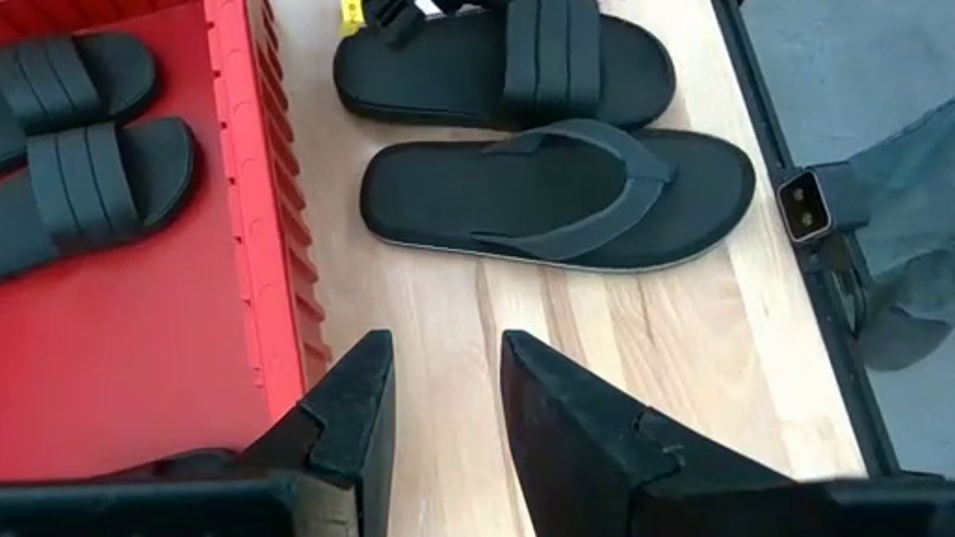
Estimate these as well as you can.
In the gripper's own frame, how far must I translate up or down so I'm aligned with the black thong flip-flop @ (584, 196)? 2.3 inches down.
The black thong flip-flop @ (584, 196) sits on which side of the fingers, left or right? Right.
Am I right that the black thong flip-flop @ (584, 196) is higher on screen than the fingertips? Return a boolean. True.
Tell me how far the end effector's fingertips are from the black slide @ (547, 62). About 15.4 inches.
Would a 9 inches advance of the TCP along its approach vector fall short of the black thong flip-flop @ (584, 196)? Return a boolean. True
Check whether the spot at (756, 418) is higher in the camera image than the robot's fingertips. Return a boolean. False.
